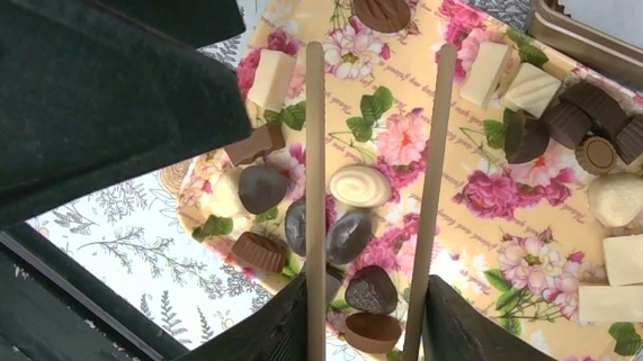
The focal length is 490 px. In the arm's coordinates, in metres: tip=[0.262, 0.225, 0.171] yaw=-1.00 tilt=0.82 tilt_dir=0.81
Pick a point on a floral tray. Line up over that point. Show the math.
Floral tray: pixel (517, 251)
Going straight down, the gripper lands at: (435, 231)
Gap right in the image: about 0.050 m
Gap up in the image: about -0.012 m
Image right, in the arm's axes = (cos(yaw), sin(yaw)) = (cos(-1.00), sin(-1.00)) = (0.540, -0.841)
Image up, in the arm's axes = (-sin(yaw), cos(yaw)) = (0.841, 0.540)
Move = gap right * image right + gap up * image up = 0.050 * (0.540, -0.841) + (-0.012) * (0.841, 0.540) = (0.017, -0.049) m
Target = tip + move = (0.262, 0.225) + (0.017, -0.049) = (0.279, 0.176) m
Distance to move = sqrt(0.017^2 + (-0.049)^2) = 0.052 m
Lined up before the move (within 0.02 m)? 0.052 >= 0.02, so no
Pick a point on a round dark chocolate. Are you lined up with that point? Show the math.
Round dark chocolate: pixel (262, 183)
Going straight down, the gripper lands at: (435, 231)
Gap right in the image: about -0.107 m
Gap up in the image: about 0.030 m
Image right, in the arm's axes = (cos(yaw), sin(yaw)) = (cos(-1.00), sin(-1.00)) = (0.540, -0.841)
Image up, in the arm's axes = (-sin(yaw), cos(yaw)) = (0.841, 0.540)
Move = gap right * image right + gap up * image up = -0.107 * (0.540, -0.841) + 0.030 * (0.841, 0.540) = (-0.033, 0.106) m
Target = tip + move = (0.262, 0.225) + (-0.033, 0.106) = (0.229, 0.331) m
Distance to move = sqrt((-0.033)^2 + 0.106^2) = 0.111 m
Lined up (within 0.02 m)? 0.111 >= 0.02, so no
